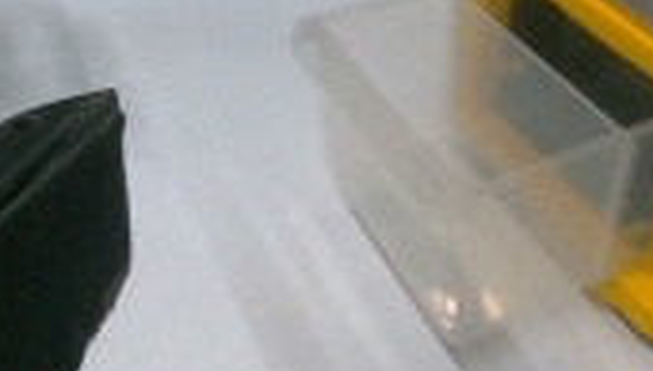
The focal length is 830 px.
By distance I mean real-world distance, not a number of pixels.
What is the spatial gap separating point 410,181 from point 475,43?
0.107m

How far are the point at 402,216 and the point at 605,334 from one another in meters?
0.105

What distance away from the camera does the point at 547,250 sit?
29.3cm

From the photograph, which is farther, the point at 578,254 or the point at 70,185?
the point at 578,254

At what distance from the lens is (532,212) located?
0.272 metres

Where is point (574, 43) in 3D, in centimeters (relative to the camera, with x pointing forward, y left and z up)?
(33.6, -10.4, 5.9)

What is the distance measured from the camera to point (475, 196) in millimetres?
253

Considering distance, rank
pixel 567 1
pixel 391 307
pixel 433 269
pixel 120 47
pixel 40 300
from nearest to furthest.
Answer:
1. pixel 40 300
2. pixel 433 269
3. pixel 567 1
4. pixel 391 307
5. pixel 120 47

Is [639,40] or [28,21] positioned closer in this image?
[639,40]

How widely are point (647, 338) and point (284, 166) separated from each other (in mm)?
185

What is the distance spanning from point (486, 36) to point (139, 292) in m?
0.179

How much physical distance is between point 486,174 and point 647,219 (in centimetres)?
8.9

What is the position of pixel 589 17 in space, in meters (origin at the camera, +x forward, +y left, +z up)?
(0.314, -0.104, 0.066)

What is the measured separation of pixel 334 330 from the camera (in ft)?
1.123

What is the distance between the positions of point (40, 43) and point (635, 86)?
0.345m

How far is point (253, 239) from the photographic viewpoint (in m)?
0.379

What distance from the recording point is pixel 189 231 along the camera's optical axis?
0.383 meters

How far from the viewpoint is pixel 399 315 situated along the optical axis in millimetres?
347

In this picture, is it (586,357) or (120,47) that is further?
(120,47)

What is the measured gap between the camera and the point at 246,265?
0.368 m

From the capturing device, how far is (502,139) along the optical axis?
356 millimetres

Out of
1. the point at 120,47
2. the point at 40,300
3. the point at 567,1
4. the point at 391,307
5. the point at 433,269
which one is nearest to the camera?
the point at 40,300

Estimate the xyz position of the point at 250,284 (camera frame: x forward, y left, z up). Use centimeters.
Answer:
(35.9, 3.1, -4.1)
